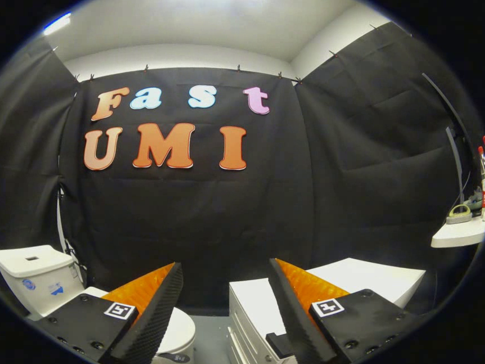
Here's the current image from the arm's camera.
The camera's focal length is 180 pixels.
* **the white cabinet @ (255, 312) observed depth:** 30.2 centimetres
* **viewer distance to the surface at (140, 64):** 115.0 centimetres
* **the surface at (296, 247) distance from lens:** 116.6 centimetres
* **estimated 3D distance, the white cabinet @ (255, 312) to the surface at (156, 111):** 133.1 centimetres
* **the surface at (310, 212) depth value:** 121.1 centimetres
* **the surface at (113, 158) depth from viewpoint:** 98.5 centimetres
